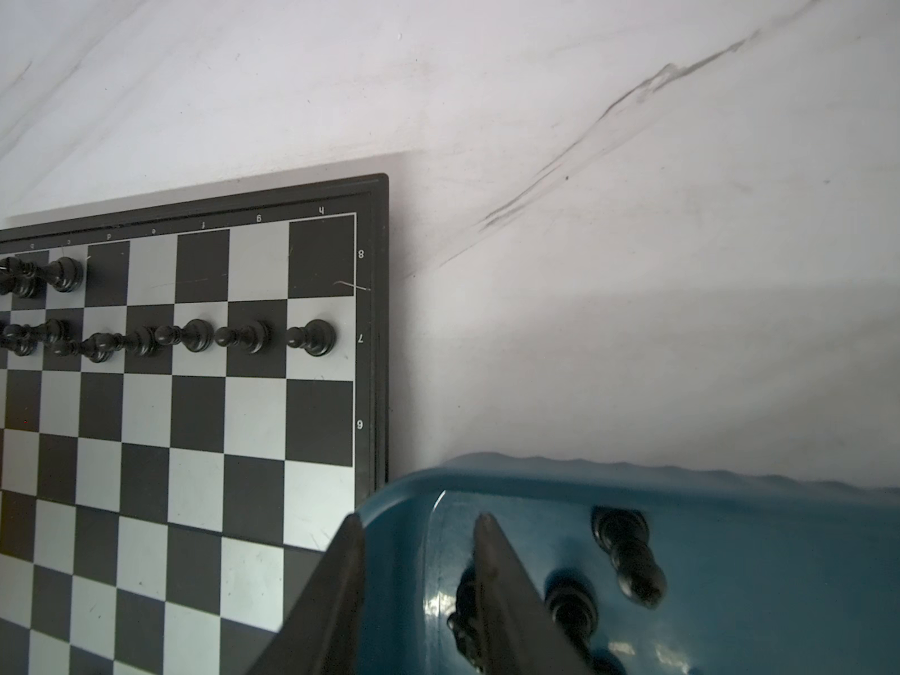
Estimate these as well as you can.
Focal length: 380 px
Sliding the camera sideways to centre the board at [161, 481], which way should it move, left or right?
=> left
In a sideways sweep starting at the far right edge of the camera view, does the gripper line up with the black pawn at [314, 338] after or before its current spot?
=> after
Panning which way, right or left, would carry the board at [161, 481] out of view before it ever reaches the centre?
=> right
